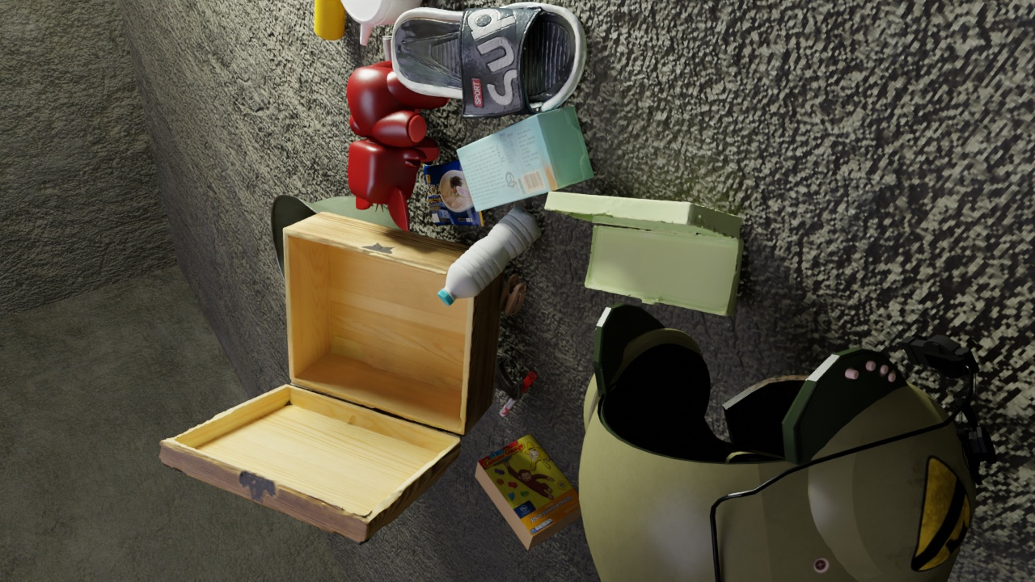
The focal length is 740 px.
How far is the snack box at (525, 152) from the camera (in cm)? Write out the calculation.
Edges: (464, 176), (584, 139)
Real span: about 13.3 cm
Span in pixels = sqrt((584 - 464)^2 + (176 - 139)^2) = 126 px
Depth = focal length * real span / span in pixels = 740 * 13.3 / 126 = 78.1 cm
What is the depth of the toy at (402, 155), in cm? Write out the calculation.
Edges: (389, 61), (363, 209)
Real span: about 18.9 cm
Span in pixels = sqrt((389 - 363)^2 + (209 - 61)^2) = 150 px
Depth = focal length * real span / span in pixels = 740 * 18.9 / 150 = 93.2 cm
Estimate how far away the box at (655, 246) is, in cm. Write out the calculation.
Edges: (546, 209), (742, 241)
Real span: about 17.6 cm
Span in pixels = sqrt((742 - 546)^2 + (241 - 209)^2) = 199 px
Depth = focal length * real span / span in pixels = 740 * 17.6 / 199 = 65.4 cm
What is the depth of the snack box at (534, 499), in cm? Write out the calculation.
Edges: (500, 449), (558, 531)
Real span: about 13.6 cm
Span in pixels = sqrt((558 - 500)^2 + (531 - 449)^2) = 100 px
Depth = focal length * real span / span in pixels = 740 * 13.6 / 100 = 100.6 cm
